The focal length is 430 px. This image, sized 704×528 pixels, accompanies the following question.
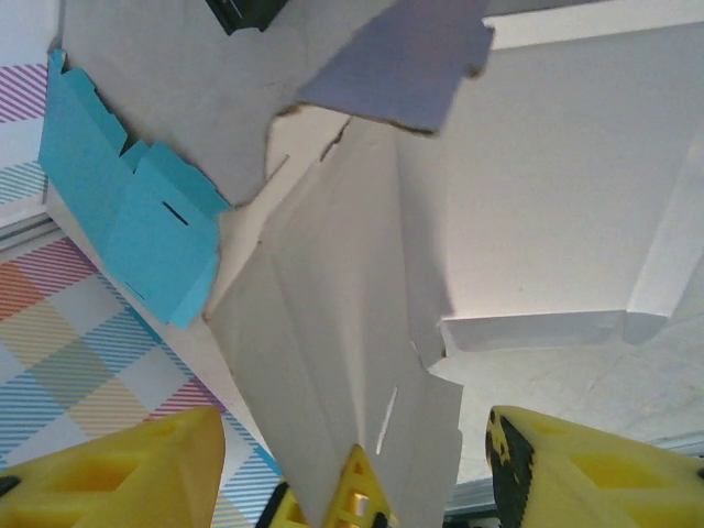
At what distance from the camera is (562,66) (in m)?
0.267

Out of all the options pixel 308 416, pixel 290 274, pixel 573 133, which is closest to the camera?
pixel 290 274

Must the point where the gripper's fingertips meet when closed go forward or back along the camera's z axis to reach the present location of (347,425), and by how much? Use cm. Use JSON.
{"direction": "forward", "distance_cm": 10.5}

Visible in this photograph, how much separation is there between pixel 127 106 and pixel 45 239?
41.0cm

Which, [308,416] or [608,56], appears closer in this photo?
[308,416]

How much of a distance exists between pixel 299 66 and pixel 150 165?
222 mm

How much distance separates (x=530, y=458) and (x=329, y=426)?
0.117 meters

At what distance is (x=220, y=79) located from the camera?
40.9cm

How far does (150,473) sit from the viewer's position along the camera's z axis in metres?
0.065

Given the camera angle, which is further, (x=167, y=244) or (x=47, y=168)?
(x=47, y=168)

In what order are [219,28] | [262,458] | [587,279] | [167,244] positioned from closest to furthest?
[587,279] < [219,28] < [167,244] < [262,458]

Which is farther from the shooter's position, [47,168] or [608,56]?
[47,168]

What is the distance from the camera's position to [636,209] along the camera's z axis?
0.932 ft

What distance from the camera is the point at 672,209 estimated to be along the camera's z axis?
10.78 inches

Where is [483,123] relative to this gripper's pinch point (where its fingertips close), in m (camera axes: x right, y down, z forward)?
(0.093, -0.133, 0.205)

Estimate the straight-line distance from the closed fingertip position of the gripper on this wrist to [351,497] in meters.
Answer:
0.115

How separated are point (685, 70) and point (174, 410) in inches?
31.05

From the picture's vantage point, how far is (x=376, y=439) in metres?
0.244

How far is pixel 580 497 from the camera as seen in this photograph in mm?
58

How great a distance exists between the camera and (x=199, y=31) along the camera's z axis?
1.296 feet

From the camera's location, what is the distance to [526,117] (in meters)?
0.288

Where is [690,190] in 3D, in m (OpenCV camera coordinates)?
(0.212, -0.046, 0.264)

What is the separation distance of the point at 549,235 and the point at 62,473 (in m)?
0.320

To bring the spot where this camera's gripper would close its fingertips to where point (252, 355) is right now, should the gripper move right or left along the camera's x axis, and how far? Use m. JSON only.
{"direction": "left", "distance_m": 0.027}

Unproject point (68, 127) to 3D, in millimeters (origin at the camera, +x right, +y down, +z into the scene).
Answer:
(-356, -177, 548)

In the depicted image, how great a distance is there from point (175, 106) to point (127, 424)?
518 millimetres

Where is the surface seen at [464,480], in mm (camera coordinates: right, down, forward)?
(138, 252, 504)
